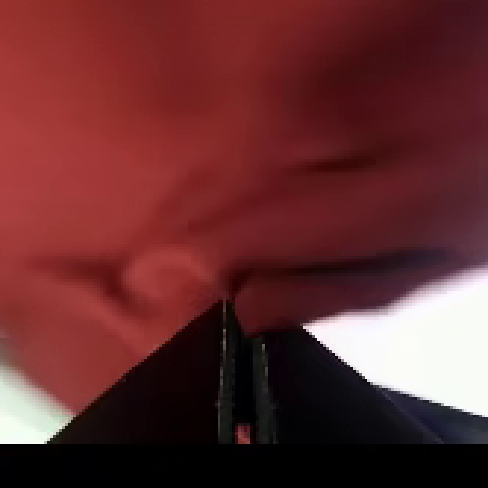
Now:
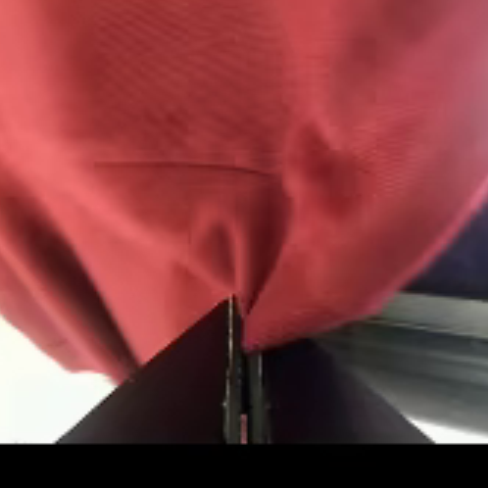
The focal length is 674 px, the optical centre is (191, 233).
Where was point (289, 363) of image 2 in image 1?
on the gripper
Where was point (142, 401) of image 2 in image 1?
on the gripper
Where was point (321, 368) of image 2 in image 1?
on the gripper
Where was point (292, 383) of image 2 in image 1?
on the gripper
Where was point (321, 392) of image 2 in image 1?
on the gripper
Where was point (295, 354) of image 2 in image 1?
on the gripper
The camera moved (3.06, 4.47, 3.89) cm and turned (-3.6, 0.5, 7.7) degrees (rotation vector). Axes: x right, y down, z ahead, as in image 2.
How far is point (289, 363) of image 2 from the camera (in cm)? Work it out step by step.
Match in image 1: it moves with the camera, so can't triangulate
Estimated depth ~ 12.4 cm
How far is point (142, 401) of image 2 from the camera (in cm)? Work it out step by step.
Match in image 1: it moves with the camera, so can't triangulate
Estimated depth ~ 10.6 cm
